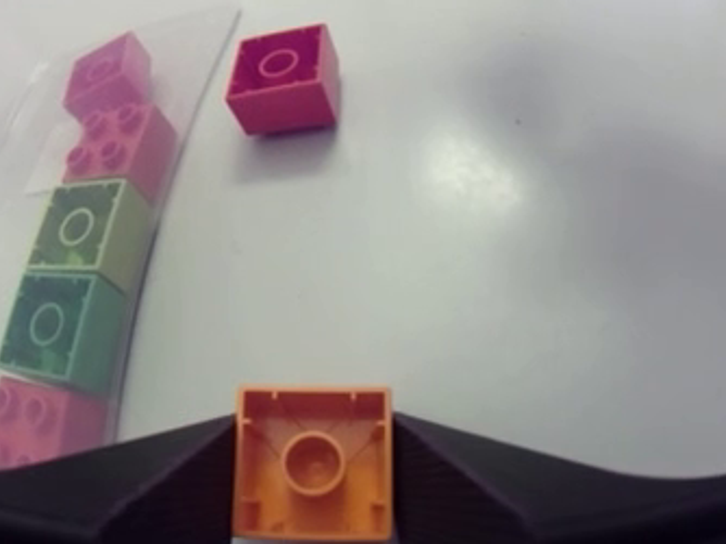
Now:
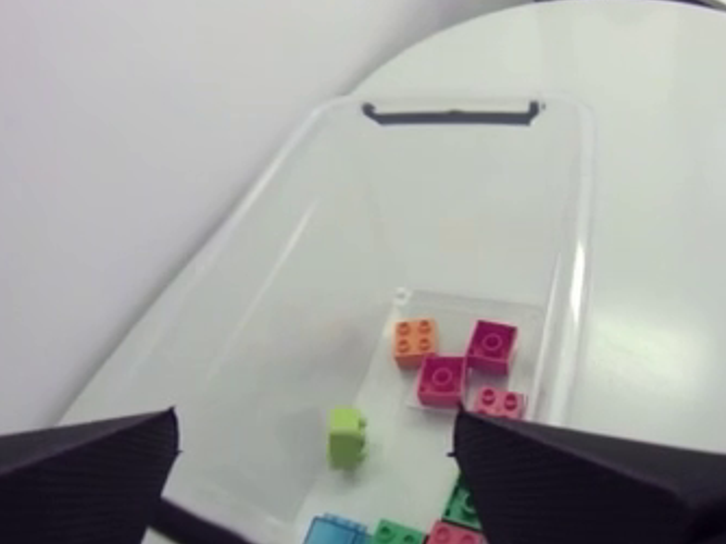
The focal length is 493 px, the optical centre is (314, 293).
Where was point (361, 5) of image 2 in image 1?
out of view
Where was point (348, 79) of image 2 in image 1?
out of view
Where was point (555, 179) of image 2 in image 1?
out of view
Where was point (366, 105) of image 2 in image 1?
out of view
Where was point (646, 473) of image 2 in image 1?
on the gripper
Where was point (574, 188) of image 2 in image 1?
out of view
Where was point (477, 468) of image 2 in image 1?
on the gripper
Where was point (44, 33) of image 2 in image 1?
out of view
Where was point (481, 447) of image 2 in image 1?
on the gripper
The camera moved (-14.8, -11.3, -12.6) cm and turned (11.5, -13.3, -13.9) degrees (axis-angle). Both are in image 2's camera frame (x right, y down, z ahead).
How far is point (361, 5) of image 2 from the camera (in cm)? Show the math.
Match in image 1: out of view, so can't triangulate
Depth by eye ≈ 69.6 cm
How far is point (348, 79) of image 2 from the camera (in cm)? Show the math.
Match in image 1: out of view, so can't triangulate
Depth by eye ≈ 72.2 cm
